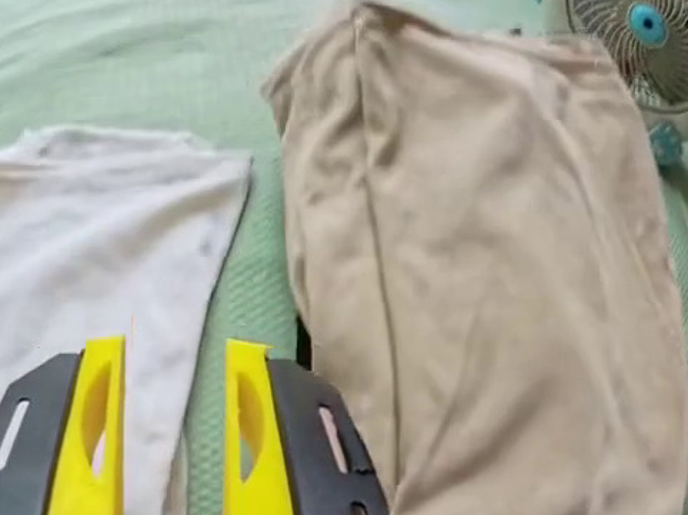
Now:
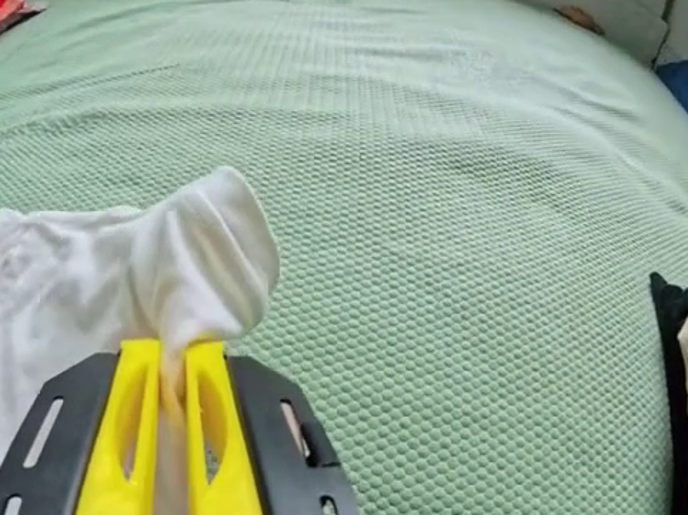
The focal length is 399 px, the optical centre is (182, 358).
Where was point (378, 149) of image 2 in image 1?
[43, 65]
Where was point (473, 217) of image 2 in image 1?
[106, 82]
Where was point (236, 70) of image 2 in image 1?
out of view
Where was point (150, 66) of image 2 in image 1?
out of view
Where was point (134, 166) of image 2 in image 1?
out of view
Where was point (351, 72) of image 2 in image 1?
[51, 11]
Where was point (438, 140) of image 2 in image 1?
[97, 37]
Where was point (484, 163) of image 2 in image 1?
[135, 38]
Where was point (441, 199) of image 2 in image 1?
[82, 80]
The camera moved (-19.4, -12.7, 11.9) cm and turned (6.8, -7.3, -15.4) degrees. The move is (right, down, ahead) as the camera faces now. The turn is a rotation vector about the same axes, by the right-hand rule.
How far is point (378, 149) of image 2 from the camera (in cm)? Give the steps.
Same point in image 1: (43, 65)
Lens distortion: too large to triangulate
Estimated depth: about 30.1 cm
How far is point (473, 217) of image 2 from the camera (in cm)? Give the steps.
Same point in image 1: (106, 82)
Lens distortion: too large to triangulate
Estimated depth: about 26.1 cm
